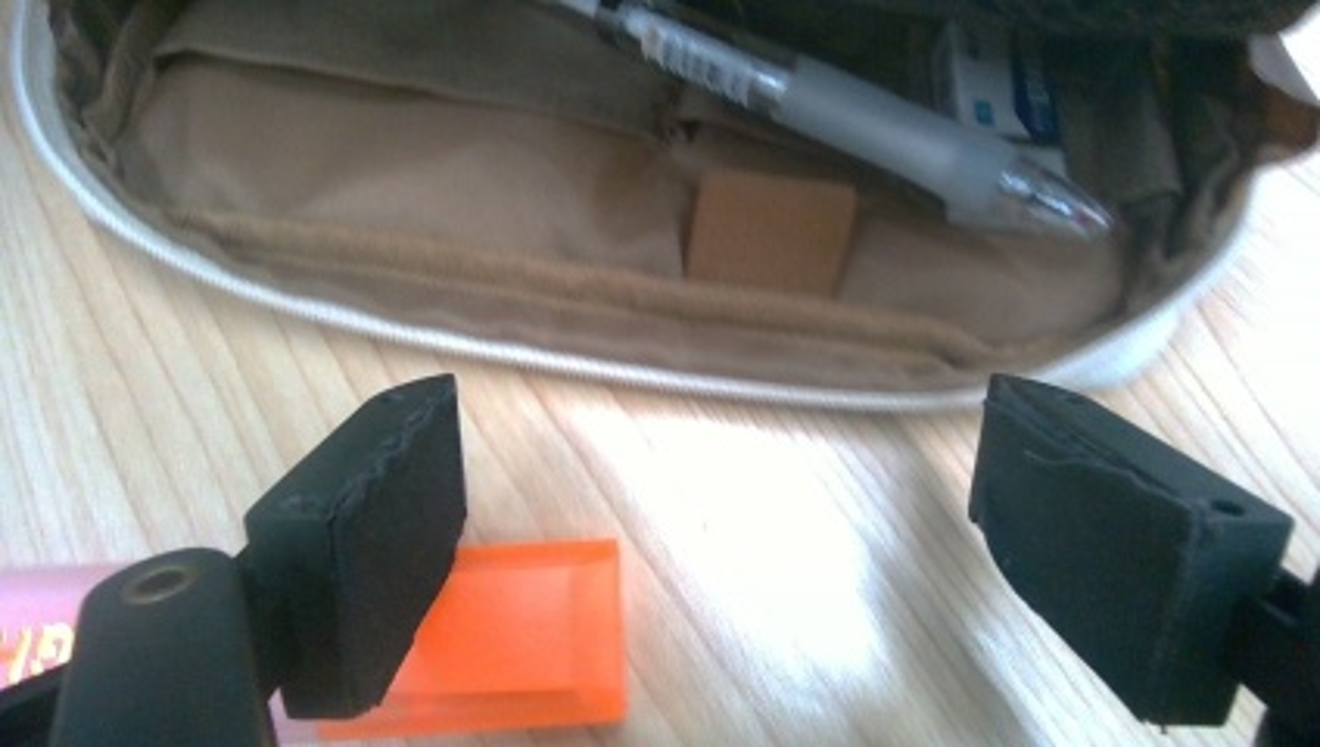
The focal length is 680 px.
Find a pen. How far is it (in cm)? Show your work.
Location: (954, 160)
Edges: (823, 141), (850, 75)
Size in the image = sqrt((850 - 823)^2 + (141 - 75)^2) = 71 px
Physical size: about 1.2 cm
Distance from the camera = focal length * physical size / size in the image = 680 * 1.2 / 71 = 11.5 cm
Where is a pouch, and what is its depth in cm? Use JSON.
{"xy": [418, 169], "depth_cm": 12.7}
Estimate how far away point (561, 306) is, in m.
0.116
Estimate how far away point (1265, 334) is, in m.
0.123
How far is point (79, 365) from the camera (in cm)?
12.1
